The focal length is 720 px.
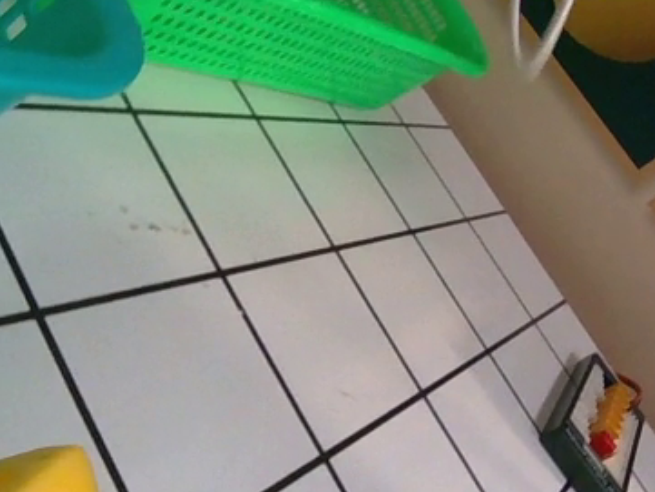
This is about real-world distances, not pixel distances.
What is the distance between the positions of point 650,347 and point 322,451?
18.25 inches

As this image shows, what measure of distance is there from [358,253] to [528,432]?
0.166 metres

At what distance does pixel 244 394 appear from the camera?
0.320 metres

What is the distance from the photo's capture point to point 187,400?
29.9 cm

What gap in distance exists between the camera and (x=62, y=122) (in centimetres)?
33.9

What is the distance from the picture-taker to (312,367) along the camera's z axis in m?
0.361

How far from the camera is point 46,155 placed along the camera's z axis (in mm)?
320

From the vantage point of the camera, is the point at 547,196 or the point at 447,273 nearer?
the point at 447,273

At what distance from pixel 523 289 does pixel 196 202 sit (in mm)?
329

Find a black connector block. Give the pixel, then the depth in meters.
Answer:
(586,474), 0.465 meters

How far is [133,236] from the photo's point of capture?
1.078 ft

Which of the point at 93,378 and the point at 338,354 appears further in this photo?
the point at 338,354

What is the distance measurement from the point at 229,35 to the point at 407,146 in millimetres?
240

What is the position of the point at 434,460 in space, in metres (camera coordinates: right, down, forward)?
(0.058, 0.115, 0.386)

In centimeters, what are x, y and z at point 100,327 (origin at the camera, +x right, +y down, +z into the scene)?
(-8.9, 3.2, 28.9)

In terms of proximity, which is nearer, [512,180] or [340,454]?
[340,454]

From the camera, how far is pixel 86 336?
0.927 feet

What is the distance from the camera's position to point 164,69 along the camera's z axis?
1.372 ft
